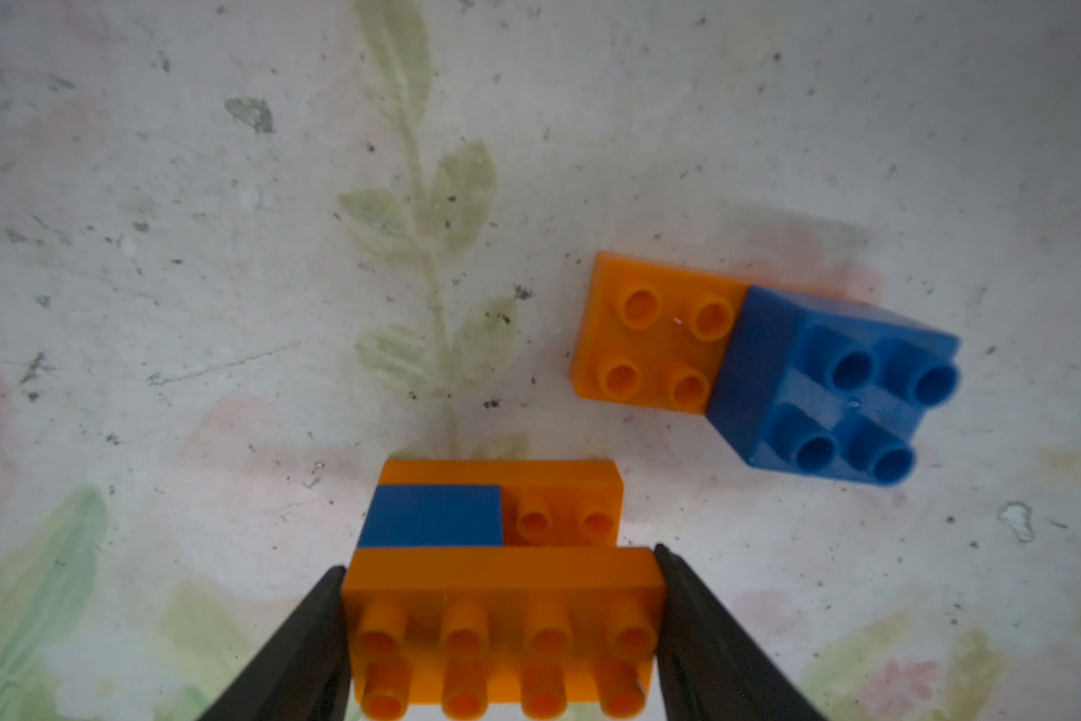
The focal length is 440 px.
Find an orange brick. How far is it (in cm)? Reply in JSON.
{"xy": [660, 311], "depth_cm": 9.6}
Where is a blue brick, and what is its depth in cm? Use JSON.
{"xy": [833, 375], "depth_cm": 8.0}
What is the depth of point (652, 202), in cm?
9.9
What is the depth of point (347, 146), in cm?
9.3
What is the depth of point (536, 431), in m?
0.117
